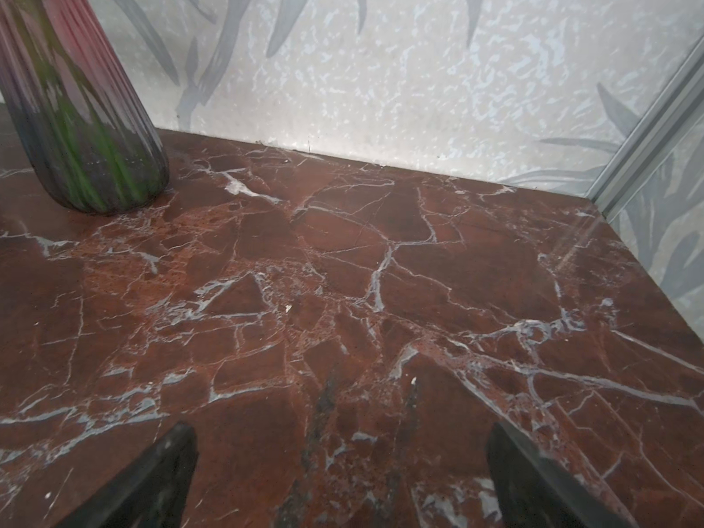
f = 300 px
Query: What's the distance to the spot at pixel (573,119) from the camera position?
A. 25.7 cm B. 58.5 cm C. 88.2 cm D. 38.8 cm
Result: D.
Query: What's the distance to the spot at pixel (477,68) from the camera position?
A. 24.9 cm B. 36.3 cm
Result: B.
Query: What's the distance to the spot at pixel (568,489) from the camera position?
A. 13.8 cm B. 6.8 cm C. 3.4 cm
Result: B.
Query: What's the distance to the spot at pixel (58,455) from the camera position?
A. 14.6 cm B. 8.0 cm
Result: A.
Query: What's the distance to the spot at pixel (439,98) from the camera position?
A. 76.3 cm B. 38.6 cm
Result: B.
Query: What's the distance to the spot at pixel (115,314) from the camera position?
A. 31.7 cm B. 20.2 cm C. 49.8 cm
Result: B.
